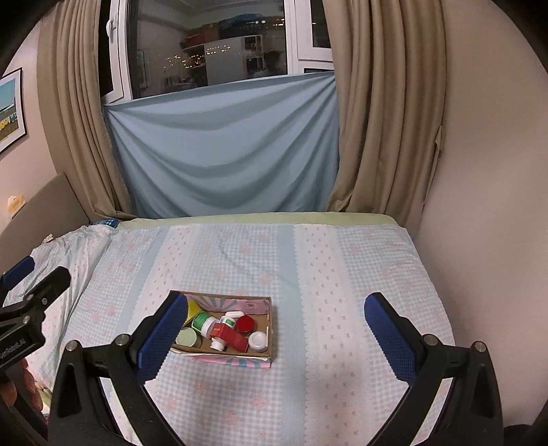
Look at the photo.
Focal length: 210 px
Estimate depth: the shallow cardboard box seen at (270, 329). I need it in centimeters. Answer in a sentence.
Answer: Along the camera's viewing axis, the shallow cardboard box seen at (270, 329) is 48.8 centimeters out.
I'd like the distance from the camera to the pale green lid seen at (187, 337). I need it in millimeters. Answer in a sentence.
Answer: The distance from the camera to the pale green lid seen at (187, 337) is 513 millimeters.
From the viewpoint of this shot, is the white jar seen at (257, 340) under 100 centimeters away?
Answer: Yes
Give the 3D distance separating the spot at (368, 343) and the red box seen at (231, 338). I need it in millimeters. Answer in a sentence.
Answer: Measured point to point, the spot at (368, 343) and the red box seen at (231, 338) are 389 millimeters apart.
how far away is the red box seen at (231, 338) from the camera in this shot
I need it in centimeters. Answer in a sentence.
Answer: Looking through the camera, the red box seen at (231, 338) is about 48.8 centimeters away.
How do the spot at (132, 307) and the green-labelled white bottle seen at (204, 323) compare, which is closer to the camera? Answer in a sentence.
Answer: Between the spot at (132, 307) and the green-labelled white bottle seen at (204, 323), the lens is nearest to the green-labelled white bottle seen at (204, 323).
